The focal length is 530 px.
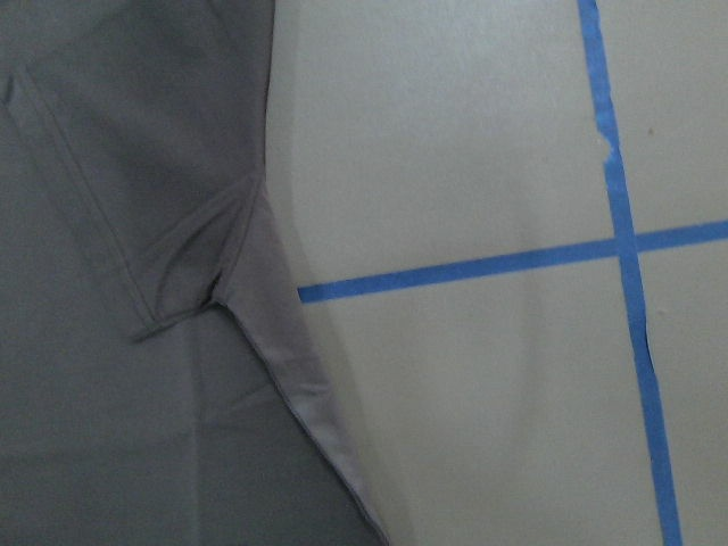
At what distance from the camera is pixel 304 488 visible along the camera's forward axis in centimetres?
29.0

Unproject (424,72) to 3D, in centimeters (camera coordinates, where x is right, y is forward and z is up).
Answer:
(3.2, 28.7, 10.9)

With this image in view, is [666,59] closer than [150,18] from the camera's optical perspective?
Yes

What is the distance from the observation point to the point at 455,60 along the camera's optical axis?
28.5 cm

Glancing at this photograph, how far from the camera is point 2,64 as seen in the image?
1.018 feet

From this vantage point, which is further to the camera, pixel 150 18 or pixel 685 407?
pixel 150 18

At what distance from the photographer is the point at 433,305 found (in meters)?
0.284

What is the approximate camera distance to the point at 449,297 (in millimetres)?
284

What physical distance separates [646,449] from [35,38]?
413 millimetres

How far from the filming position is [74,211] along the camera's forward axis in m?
0.302

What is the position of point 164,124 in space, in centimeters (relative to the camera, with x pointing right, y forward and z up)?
(-11.4, 29.8, 8.3)

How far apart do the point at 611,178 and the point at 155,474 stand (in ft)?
0.971

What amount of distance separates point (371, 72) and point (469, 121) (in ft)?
0.198

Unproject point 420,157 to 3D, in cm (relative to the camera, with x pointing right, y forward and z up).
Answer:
(3.0, 28.6, 6.2)

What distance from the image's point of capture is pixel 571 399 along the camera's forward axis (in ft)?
0.907

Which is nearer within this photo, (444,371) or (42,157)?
(444,371)

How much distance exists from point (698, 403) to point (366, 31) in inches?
10.41

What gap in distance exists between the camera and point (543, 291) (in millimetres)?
279

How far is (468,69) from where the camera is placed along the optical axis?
284mm

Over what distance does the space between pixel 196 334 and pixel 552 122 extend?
0.741ft

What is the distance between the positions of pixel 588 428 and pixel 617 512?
46 mm
